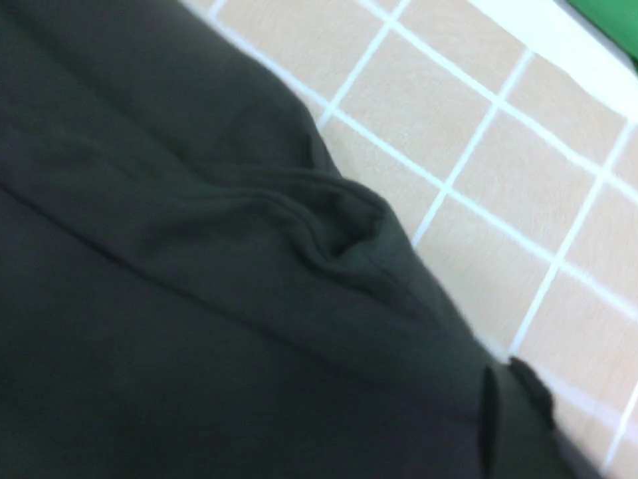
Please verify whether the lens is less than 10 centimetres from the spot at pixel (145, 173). no
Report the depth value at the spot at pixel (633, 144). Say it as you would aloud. twenty-three centimetres
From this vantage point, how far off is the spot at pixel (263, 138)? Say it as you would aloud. twenty-one centimetres
